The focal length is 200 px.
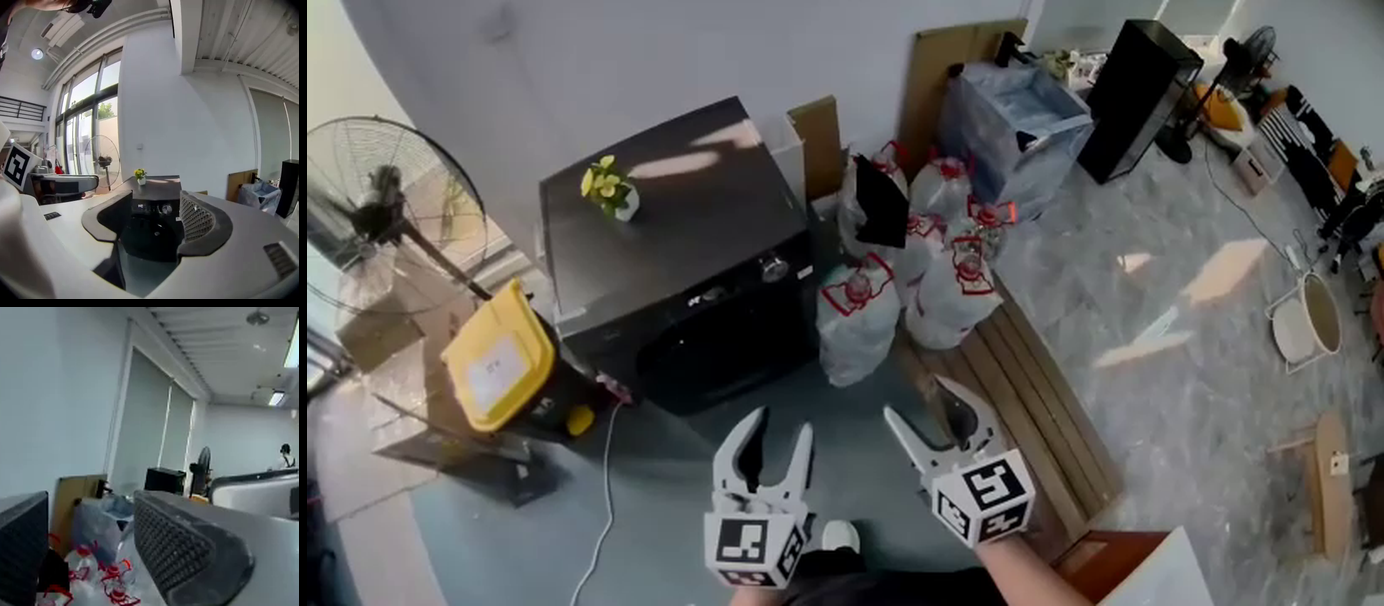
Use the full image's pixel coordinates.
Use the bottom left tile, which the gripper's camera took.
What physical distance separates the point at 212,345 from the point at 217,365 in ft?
2.555

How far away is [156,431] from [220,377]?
6.239ft

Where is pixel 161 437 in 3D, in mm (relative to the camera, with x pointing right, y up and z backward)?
(215, 321, -3622)

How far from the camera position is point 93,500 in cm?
182.6

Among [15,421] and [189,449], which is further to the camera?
[189,449]

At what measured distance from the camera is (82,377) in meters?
1.503

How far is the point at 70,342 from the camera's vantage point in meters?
1.292

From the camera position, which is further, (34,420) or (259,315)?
(259,315)

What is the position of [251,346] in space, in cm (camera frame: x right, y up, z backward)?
(153.7, 144.0, -258.7)

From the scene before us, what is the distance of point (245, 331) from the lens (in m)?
2.234

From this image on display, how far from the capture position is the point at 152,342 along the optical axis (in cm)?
243.1

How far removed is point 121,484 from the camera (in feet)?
8.970

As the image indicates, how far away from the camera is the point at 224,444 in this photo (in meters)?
5.164

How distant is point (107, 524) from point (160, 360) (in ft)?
8.033

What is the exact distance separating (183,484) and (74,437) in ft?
5.351

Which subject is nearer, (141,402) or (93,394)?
(93,394)

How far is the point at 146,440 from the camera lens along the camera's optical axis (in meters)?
3.107
